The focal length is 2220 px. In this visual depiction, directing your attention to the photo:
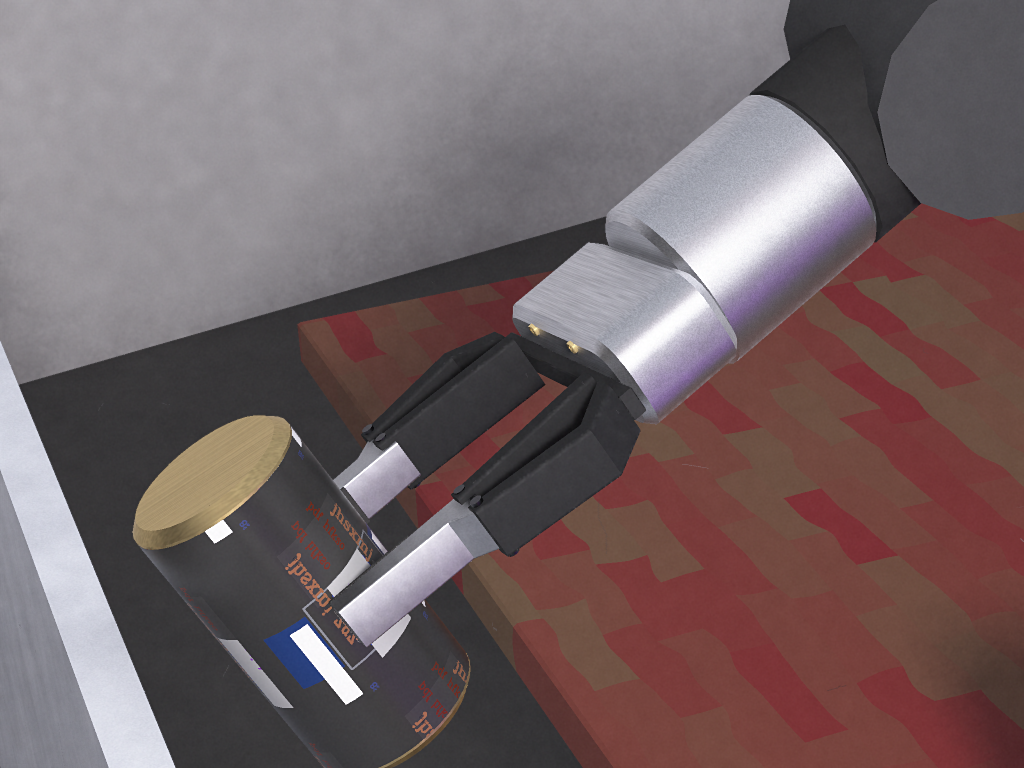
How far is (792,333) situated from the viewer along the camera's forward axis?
136.6cm

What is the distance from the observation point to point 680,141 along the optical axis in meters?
3.81

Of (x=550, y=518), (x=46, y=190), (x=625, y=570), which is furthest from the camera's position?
(x=46, y=190)

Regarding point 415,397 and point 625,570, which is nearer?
point 415,397

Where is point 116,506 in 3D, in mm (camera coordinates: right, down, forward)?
(-530, 164, 2978)

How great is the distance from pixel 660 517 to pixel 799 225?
403mm

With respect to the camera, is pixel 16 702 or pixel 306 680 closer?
pixel 306 680

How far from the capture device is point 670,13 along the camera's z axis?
370.3cm

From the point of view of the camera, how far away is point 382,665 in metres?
0.77

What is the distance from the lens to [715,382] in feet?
4.31

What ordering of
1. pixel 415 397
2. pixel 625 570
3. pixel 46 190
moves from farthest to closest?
1. pixel 46 190
2. pixel 625 570
3. pixel 415 397

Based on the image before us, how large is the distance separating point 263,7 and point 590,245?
255.4 cm

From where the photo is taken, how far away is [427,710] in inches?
30.65

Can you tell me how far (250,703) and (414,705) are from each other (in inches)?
71.27

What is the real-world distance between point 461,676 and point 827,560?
380mm

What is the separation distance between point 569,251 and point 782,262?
113.13 inches

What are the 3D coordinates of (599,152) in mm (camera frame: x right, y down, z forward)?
(147, -389, 3731)

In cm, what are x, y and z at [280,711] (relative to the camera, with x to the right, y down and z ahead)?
(-8.2, 11.5, 78.4)

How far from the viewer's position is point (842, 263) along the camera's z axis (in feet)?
2.68

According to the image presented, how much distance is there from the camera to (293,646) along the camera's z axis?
757mm

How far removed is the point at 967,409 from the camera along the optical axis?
1265 mm

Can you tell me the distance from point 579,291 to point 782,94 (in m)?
0.10
